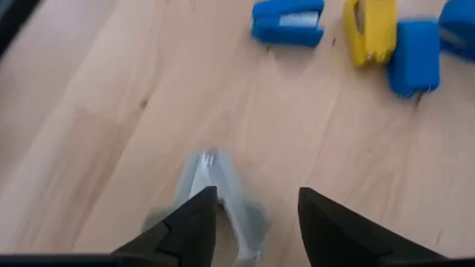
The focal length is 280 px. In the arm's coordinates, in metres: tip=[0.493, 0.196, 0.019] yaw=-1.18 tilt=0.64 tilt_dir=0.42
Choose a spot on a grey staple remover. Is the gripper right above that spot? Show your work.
Grey staple remover: at (234, 200)
Spot straight below the gripper: (259, 207)
Gap right in the image ~ -0.011 m
Gap up in the image ~ 0.002 m
Image right, in the arm's axes = (cos(yaw), sin(yaw)) = (cos(-1.18), sin(-1.18)) = (0.381, -0.925)
Image up, in the arm's axes = (-sin(yaw), cos(yaw)) = (0.925, 0.381)
Move = gap right * image right + gap up * image up = -0.011 * (0.381, -0.925) + 0.002 * (0.925, 0.381) = (-0.002, 0.011) m
Target = tip + move = (0.493, 0.196) + (-0.002, 0.011) = (0.491, 0.207) m
Length of the move = sqrt((-0.002)**2 + 0.011**2) = 0.011 m
Lined up (within 0.02 m)? 0.011 < 0.02, so yes
